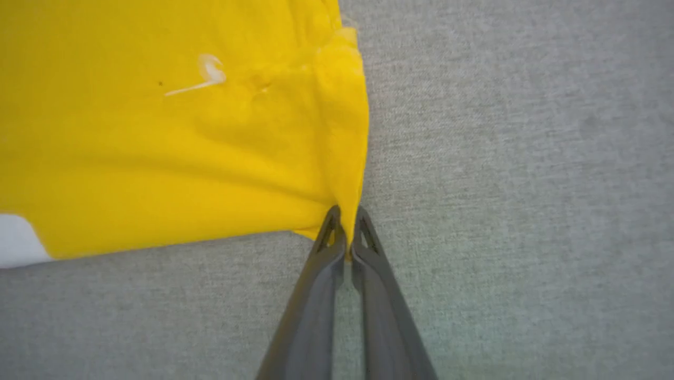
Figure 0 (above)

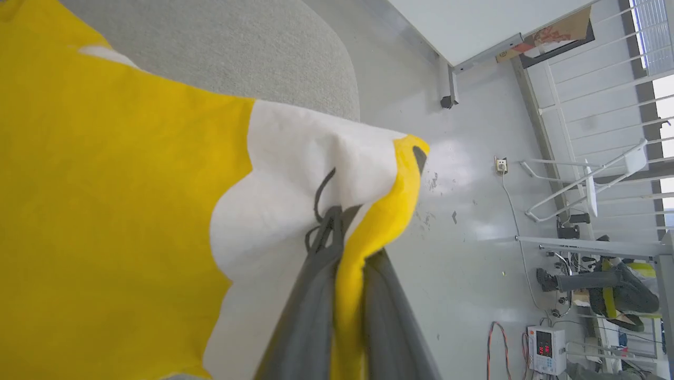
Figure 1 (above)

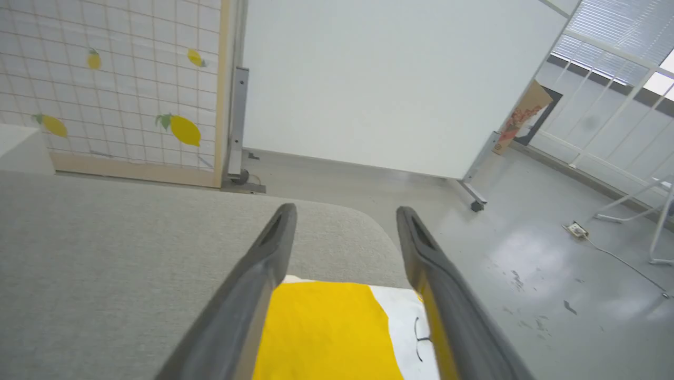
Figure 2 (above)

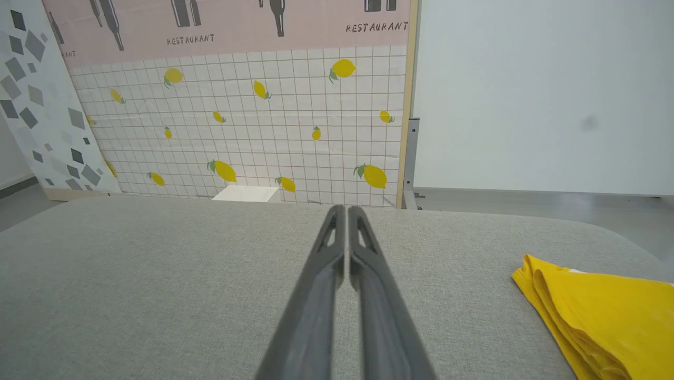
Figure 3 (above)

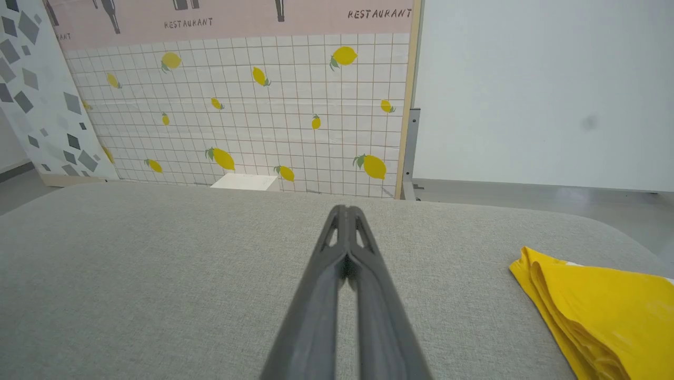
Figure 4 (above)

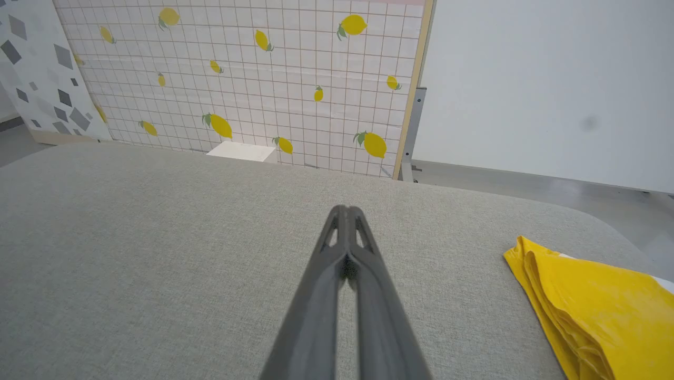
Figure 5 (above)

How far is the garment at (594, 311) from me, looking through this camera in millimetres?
214 mm
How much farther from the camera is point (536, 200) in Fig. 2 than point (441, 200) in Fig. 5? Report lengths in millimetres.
1251 mm
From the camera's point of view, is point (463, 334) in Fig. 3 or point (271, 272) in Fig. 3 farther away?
point (271, 272) in Fig. 3
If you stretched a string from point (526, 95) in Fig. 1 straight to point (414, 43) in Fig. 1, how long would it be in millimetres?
1755 mm
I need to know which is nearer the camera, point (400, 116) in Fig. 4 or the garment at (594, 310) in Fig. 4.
the garment at (594, 310) in Fig. 4
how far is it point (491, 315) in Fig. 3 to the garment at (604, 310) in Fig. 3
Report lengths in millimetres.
94 mm
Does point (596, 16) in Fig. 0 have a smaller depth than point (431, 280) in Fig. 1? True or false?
true
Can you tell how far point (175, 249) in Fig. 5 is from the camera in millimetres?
279 mm
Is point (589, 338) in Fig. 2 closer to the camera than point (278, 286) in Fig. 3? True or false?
false
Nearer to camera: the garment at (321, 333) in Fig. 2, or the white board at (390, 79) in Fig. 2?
the garment
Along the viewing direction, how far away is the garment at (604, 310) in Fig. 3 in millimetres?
217 mm
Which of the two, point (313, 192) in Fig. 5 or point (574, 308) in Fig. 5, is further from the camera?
point (313, 192) in Fig. 5
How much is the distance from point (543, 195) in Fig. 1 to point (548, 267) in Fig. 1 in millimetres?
599 mm
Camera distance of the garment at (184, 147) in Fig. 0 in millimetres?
103 mm
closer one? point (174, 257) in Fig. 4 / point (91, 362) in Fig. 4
point (91, 362) in Fig. 4
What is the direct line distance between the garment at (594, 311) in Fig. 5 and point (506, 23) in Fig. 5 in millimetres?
921 mm
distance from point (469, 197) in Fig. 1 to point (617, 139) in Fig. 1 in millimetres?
2000 mm
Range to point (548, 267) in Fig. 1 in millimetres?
1838 mm
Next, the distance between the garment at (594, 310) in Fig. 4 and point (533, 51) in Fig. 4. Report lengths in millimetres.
938 mm
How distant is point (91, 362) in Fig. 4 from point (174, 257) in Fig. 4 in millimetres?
123 mm
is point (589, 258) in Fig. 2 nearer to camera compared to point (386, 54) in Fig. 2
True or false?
false
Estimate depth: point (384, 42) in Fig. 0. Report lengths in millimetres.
108 mm
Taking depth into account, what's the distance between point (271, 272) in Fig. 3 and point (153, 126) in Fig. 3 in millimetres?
1012 mm
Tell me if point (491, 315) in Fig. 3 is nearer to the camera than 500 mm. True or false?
true
